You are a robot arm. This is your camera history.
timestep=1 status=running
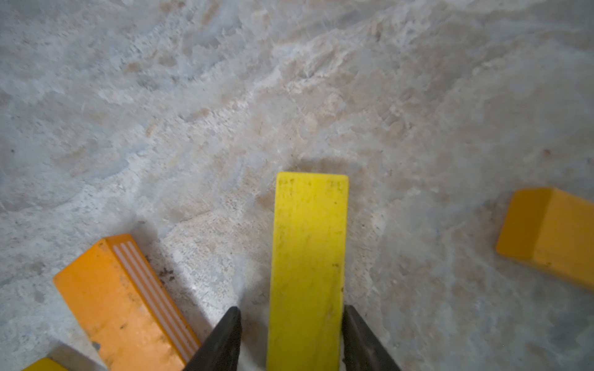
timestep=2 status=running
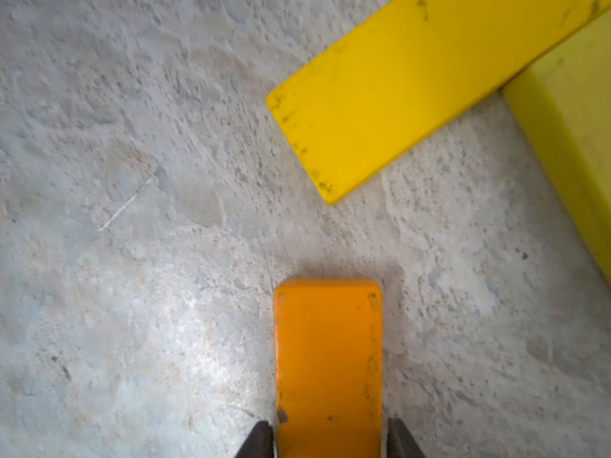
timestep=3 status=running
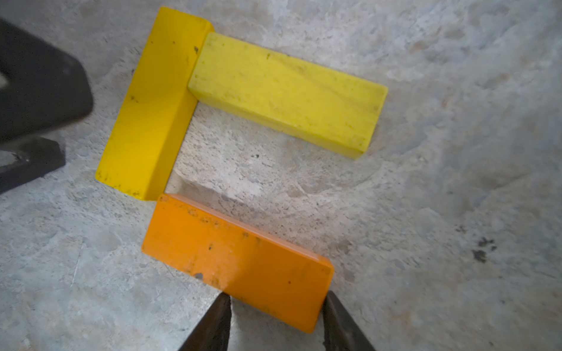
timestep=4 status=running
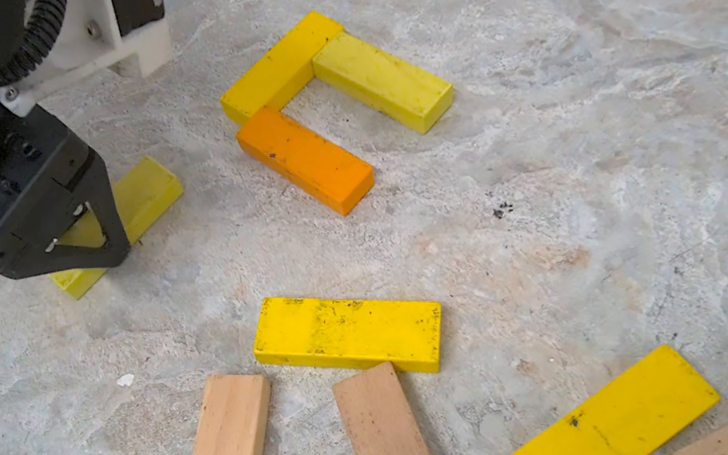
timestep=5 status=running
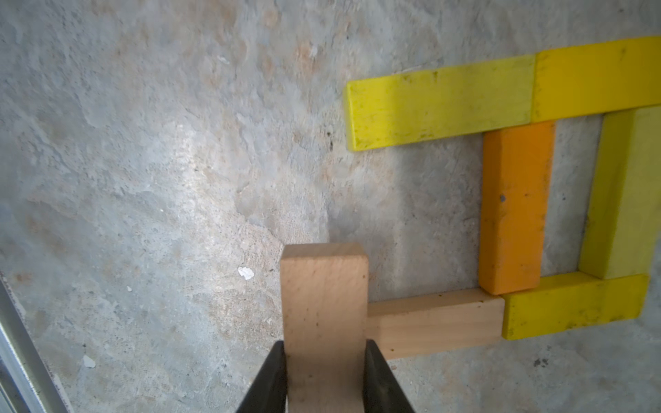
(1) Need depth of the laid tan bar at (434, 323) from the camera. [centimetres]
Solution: 13.9
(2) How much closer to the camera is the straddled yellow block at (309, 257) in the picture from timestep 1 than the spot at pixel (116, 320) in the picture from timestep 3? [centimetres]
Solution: 2.3
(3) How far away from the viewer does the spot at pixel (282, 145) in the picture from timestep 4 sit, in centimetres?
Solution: 33.0
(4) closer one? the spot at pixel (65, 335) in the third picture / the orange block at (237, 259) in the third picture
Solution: orange block at (237, 259) in the third picture
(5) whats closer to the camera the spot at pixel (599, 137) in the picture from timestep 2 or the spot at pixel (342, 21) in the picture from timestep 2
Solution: spot at pixel (599, 137) in the picture from timestep 2
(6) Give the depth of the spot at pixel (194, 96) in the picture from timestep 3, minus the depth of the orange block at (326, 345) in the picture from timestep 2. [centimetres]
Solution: 2.8
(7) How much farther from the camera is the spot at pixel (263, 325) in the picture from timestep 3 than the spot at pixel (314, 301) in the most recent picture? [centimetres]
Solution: 2.0
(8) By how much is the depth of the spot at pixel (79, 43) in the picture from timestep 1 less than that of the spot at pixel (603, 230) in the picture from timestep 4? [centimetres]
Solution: 18.0
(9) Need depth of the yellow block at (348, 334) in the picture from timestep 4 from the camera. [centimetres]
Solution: 25.7
